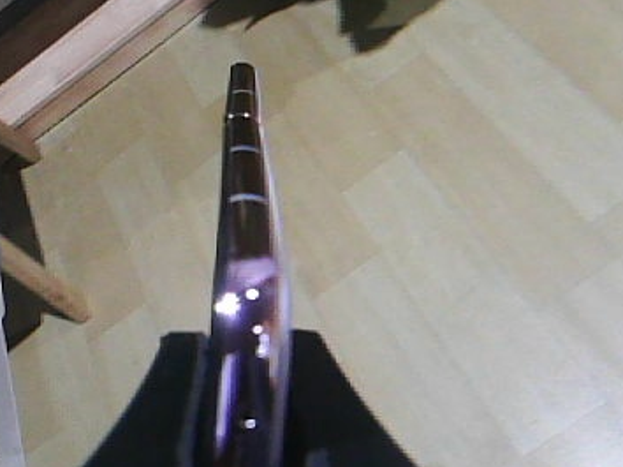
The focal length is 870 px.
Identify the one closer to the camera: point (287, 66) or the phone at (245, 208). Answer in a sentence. Looking at point (287, 66) and the phone at (245, 208), the camera sits closer to the phone at (245, 208).
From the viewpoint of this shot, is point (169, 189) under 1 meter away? No.
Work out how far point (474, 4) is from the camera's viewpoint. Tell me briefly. The depth at point (474, 4) is 1.49 meters.
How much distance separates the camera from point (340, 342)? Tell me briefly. From the lens, point (340, 342) is about 1.30 meters away.
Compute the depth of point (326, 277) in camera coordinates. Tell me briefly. The distance between the lens and point (326, 277) is 1.37 meters.
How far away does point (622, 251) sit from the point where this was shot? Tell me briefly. Looking through the camera, point (622, 251) is about 1.18 meters away.
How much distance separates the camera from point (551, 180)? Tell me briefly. The depth at point (551, 180) is 1.27 meters.
